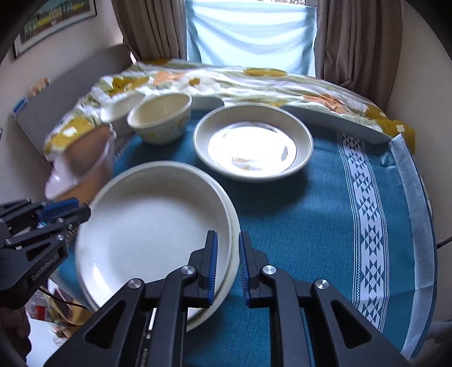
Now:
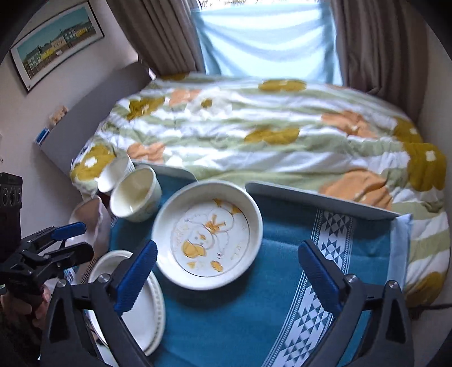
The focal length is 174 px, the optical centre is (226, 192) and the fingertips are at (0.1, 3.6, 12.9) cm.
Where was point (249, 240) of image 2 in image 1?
[296, 145]
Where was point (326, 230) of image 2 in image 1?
[347, 145]
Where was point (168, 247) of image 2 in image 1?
[211, 152]
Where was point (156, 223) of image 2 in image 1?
[197, 132]
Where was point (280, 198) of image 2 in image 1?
[307, 121]
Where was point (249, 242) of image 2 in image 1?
[296, 146]
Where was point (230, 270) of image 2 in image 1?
[287, 167]
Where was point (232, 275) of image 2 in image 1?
[291, 169]
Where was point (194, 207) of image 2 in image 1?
[231, 125]
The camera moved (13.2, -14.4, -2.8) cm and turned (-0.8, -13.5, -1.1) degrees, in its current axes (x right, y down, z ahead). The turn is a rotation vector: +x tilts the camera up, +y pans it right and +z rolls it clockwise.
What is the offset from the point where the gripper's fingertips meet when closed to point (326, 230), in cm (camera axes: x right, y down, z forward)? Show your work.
In image 1: (347, 145)
Lens distortion: too large to triangulate
Depth by eye ≈ 22.6 cm
Right of the camera ≈ 15.1 cm
Down from the camera ≈ 5.6 cm
From the fingertips = (right, down, depth) - fingertips = (15.1, 5.6, 22.6) - (0.1, 3.6, 12.9) = (15.0, 2.0, 9.7) cm
Would the fingertips close on that exact spot? no
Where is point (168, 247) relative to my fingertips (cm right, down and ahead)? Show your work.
In image 1: (211, 152)
Lens distortion: small
With the camera's turn undone = (211, 152) rotated by (0.8, 13.5, 1.1) degrees = (253, 149)
Disparity in y = 149 - 247 = -98 px
Pixels from centre = 149 - 192 = -43 px
Depth = (focal length × move down - pixels from centre × move ahead) / disparity = (174 × (-14.4) - (-43) × (-2.8)) / (-98) = (-2505.6 - 120.4) / (-98) = -2626 / (-98) = 26.8 cm
Right of the camera ≈ -9.7 cm
Down from the camera ≈ 9.0 cm
From the fingertips = (right, down, depth) - fingertips = (-9.7, 9.0, 26.8) - (0.1, 3.6, 12.9) = (-9.8, 5.4, 13.9) cm
Would the fingertips close on that exact spot? no
